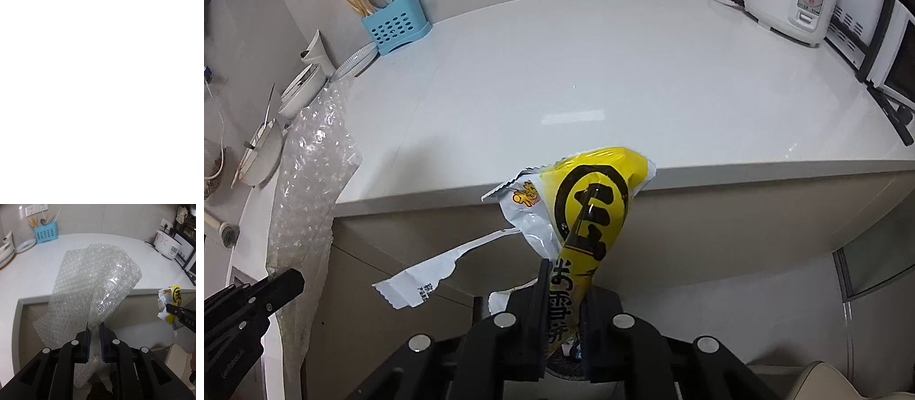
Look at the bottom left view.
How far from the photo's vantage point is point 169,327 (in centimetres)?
114.5

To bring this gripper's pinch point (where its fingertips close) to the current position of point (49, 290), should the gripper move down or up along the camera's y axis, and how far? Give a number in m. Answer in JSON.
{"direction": "up", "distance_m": 0.073}

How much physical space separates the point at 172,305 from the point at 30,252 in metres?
0.69

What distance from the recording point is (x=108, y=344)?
76 millimetres

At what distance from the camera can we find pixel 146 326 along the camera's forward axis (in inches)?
44.17

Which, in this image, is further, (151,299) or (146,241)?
(146,241)

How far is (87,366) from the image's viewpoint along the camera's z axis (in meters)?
0.11

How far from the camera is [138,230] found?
21.35 inches

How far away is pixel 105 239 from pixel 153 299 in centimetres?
46.6

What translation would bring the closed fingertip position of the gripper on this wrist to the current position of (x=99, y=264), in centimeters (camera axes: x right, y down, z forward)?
(0.8, -10.2, 2.2)

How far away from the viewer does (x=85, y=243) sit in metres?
0.45

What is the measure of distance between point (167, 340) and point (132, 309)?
1.15 metres

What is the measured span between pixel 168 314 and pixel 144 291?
0.16 metres

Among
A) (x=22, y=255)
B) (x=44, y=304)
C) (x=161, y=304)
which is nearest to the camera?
(x=161, y=304)

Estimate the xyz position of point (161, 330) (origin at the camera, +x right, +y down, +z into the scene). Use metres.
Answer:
(0.969, 0.423, 1.112)

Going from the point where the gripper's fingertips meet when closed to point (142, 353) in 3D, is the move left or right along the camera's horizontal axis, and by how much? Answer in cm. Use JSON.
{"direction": "right", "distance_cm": 4.1}

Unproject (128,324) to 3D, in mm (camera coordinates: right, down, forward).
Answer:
(301, 215, 856)

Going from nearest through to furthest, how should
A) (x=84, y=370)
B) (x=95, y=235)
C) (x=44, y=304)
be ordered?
(x=84, y=370) < (x=44, y=304) < (x=95, y=235)

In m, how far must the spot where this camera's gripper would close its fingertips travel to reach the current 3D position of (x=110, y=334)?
0.04

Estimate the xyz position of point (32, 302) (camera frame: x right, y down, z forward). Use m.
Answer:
(-0.233, 0.002, 0.270)

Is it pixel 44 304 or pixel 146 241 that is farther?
pixel 146 241

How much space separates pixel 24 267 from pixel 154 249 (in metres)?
0.91

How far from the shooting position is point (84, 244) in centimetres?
43.5

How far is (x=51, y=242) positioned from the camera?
1.481 ft

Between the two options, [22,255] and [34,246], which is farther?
[34,246]

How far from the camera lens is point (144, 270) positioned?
374 mm

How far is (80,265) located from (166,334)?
1549 mm
